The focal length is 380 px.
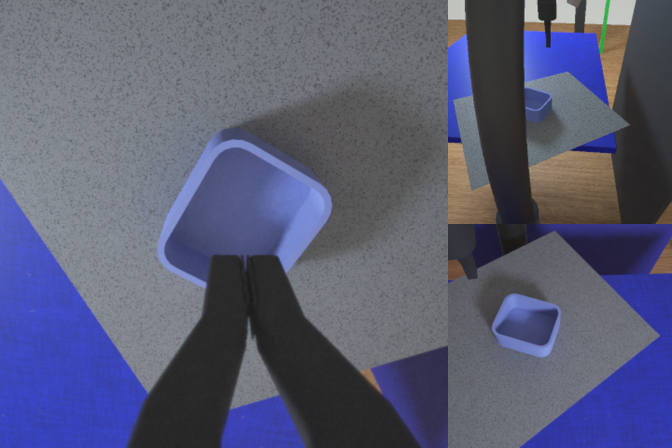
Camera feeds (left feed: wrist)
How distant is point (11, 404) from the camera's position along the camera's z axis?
1.529 ft

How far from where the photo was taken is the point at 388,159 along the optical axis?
34.6cm

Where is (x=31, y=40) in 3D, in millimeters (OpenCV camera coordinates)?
(-157, -149, 300)

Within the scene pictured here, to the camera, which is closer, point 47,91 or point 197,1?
point 197,1

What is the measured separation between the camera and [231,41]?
0.997 feet

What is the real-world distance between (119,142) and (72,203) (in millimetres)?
78

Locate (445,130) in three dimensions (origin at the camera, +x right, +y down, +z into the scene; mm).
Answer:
(192, -81, 336)

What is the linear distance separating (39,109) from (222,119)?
160 millimetres

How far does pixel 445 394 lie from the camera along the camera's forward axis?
2.566 ft

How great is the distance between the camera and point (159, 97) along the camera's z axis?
0.320 metres

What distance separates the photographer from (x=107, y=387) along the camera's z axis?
45.5 centimetres

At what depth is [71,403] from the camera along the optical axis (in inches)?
18.36

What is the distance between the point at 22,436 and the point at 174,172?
42.2cm

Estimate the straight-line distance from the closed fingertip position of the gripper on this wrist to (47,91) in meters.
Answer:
0.279

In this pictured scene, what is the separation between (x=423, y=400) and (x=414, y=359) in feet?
0.287

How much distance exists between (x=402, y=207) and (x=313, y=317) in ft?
0.481

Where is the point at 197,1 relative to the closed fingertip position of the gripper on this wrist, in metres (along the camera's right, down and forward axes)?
(-0.027, -0.188, 0.167)

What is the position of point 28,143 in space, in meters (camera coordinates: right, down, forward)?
(-0.177, -0.073, 0.333)

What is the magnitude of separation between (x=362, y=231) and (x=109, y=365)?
1.053 ft

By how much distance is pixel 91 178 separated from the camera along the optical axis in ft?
1.141

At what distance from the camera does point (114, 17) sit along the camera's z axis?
0.295 m
